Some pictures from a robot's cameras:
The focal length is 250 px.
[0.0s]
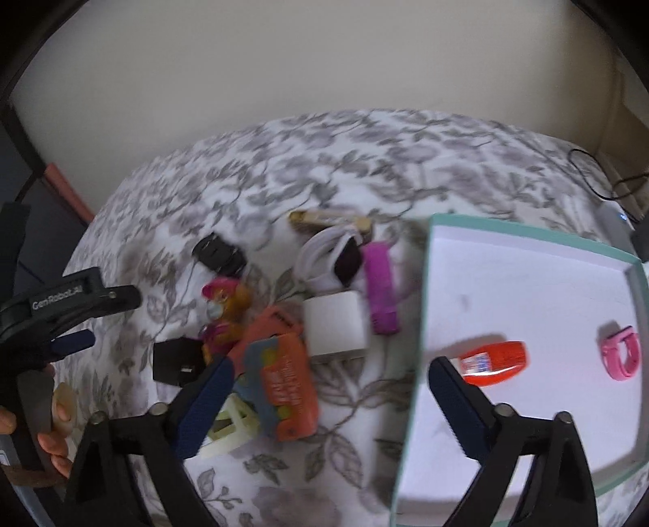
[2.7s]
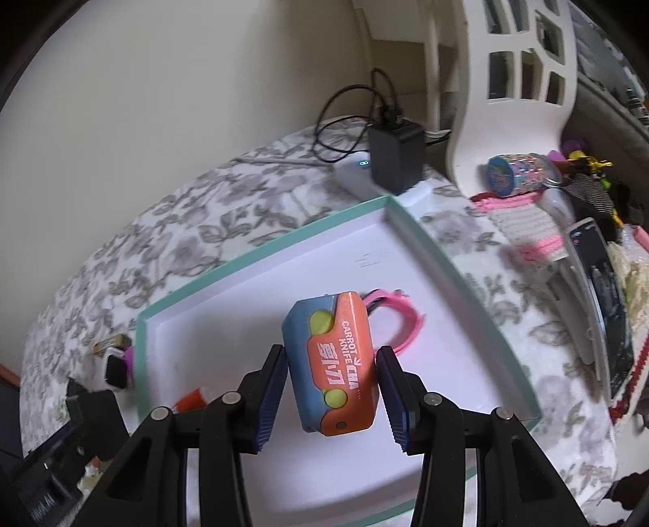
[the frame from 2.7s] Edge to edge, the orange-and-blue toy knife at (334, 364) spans 0.040 metres.
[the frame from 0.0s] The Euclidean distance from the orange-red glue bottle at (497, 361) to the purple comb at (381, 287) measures 0.104 metres.
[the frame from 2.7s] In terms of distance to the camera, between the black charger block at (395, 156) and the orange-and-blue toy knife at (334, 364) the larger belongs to the black charger block.
